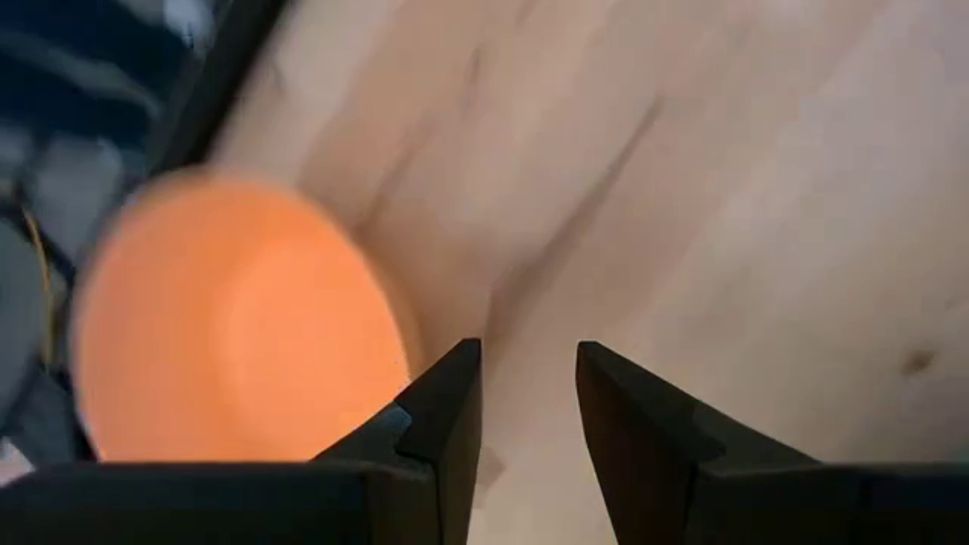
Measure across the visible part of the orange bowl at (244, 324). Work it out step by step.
True size ≈ 13.8 cm
Edges: (74, 314), (392, 314)
Size in the image = 392 − 74 = 318 px
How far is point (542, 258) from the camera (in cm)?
21.7
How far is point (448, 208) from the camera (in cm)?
22.7
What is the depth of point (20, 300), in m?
0.312
